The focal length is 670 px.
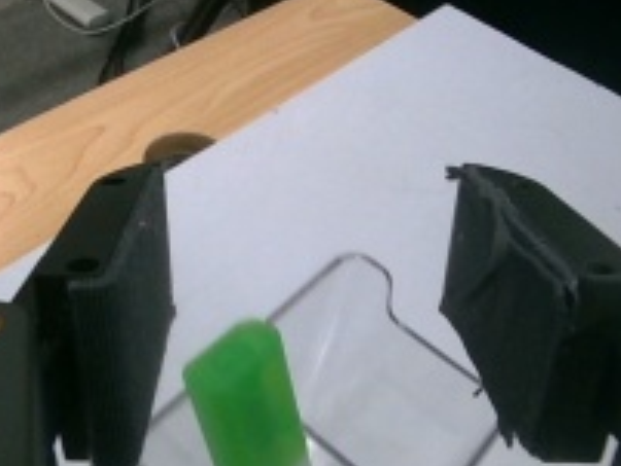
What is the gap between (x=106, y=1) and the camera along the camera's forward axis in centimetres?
167.5

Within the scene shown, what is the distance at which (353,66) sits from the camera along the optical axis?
445 millimetres

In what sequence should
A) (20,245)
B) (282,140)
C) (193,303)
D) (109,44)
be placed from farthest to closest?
(109,44)
(282,140)
(20,245)
(193,303)

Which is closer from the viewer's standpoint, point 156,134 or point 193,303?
point 193,303

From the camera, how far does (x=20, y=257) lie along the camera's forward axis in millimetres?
320

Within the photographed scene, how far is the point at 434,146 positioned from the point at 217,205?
13.8cm

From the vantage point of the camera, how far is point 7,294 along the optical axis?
10.99 inches

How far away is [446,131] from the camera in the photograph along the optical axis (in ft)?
1.360

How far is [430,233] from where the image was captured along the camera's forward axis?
0.354 m

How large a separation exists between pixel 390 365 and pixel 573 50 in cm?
105.8

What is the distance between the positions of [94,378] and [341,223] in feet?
0.886

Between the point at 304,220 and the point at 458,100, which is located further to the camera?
the point at 458,100

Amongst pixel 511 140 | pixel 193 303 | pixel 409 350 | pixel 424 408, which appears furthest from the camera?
pixel 511 140

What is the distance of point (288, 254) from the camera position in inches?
12.92

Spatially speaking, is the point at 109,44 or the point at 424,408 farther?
the point at 109,44

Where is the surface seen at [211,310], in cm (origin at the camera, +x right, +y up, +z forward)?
(-4.5, -3.5, 29.8)

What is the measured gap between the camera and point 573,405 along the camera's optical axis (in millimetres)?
89

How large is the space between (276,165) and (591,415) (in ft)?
0.958

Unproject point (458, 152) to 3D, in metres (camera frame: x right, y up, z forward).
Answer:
(0.085, 0.046, 0.401)

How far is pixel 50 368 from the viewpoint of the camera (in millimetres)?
79

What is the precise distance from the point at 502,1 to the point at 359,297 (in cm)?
111.3

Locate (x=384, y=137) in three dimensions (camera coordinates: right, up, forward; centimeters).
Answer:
(4.2, 5.5, 40.1)

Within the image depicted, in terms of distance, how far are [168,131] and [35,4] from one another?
1.447 metres
